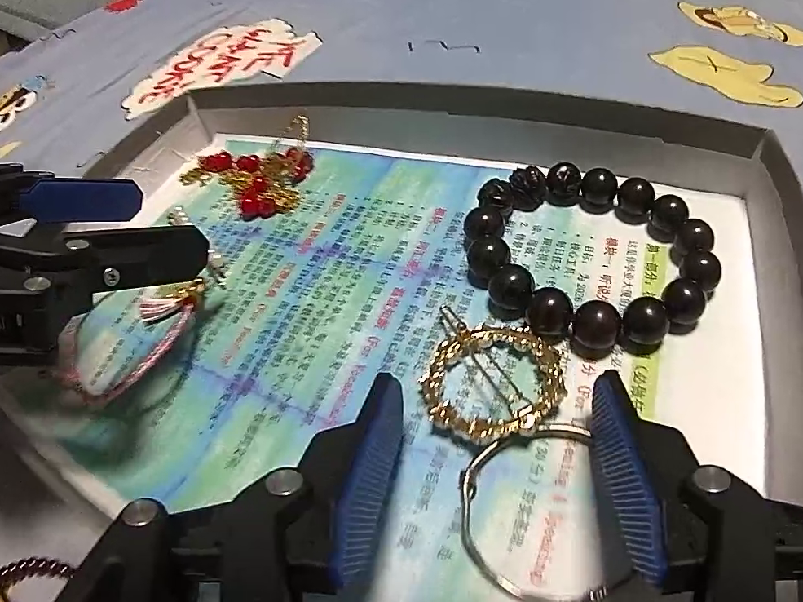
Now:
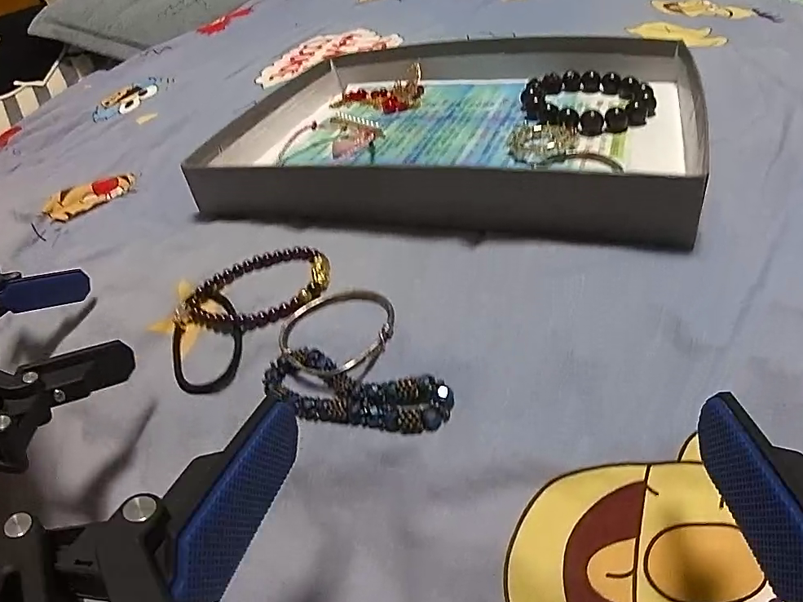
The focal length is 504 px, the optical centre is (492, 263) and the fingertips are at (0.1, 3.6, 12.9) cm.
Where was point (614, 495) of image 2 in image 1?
out of view
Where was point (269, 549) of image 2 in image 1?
out of view
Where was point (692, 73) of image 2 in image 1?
[797, 212]
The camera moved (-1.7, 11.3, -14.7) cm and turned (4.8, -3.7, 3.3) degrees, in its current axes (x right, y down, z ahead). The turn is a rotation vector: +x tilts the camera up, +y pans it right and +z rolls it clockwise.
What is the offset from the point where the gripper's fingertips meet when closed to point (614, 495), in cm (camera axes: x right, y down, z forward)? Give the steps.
In image 1: out of view, so can't triangulate
Depth by eye ≈ 13.6 cm
Right of the camera ≈ 3.6 cm
Down from the camera ≈ 6.9 cm
From the fingertips = (right, down, depth) - fingertips = (3.6, 6.9, 13.6) - (0.1, 3.6, 12.9) = (3.5, 3.3, 0.7) cm
Would the fingertips close on that exact spot? no
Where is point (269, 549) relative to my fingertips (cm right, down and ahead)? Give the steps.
In image 1: out of view, so can't triangulate
Depth by eye ≈ 13.3 cm
Right of the camera ≈ -7.3 cm
Down from the camera ≈ 9.3 cm
From the fingertips = (right, down, depth) - fingertips = (-7.3, 9.3, 13.3) - (0.1, 3.6, 12.9) = (-7.4, 5.7, 0.4) cm
Would the fingertips close on that exact spot? no
